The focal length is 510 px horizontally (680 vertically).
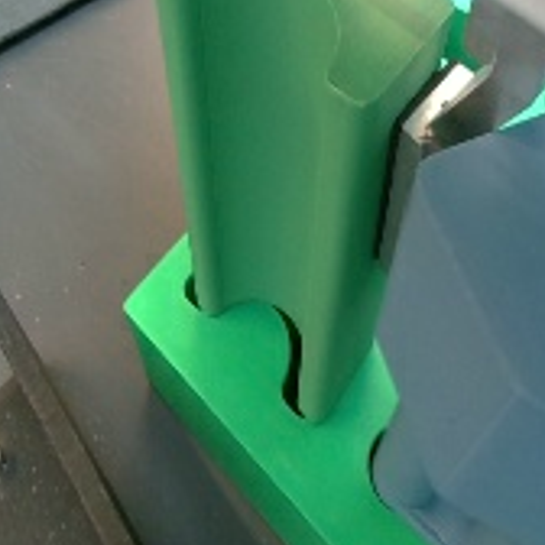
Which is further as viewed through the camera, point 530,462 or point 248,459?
point 248,459

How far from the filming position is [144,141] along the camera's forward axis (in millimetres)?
293

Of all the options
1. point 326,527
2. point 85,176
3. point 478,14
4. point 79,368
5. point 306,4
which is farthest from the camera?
point 85,176

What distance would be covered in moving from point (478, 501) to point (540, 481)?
0.045 feet

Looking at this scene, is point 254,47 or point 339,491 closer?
point 254,47

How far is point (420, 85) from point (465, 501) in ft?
0.229

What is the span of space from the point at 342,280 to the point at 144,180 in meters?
0.175

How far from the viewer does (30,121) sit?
30.0 centimetres

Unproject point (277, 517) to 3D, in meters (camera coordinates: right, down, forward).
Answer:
(0.002, 0.068, 0.188)

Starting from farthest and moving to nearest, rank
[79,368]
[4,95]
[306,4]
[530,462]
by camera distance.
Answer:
1. [4,95]
2. [79,368]
3. [306,4]
4. [530,462]

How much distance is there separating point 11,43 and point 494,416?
13.69 inches

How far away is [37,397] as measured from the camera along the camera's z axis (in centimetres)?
16.7

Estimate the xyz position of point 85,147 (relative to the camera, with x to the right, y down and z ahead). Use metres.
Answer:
(-0.106, -0.054, 0.291)

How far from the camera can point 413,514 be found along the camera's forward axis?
0.152 metres

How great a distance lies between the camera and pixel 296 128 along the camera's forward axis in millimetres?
141

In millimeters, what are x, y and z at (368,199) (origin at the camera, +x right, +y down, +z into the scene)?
(24, -14, 124)

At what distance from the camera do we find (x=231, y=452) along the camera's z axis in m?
0.187

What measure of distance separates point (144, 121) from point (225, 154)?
0.522 feet

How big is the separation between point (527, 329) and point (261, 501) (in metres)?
0.141

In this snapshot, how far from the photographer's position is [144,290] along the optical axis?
0.193 meters

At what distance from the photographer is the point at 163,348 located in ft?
0.601

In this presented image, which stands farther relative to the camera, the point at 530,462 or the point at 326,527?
the point at 326,527

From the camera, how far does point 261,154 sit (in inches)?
6.03
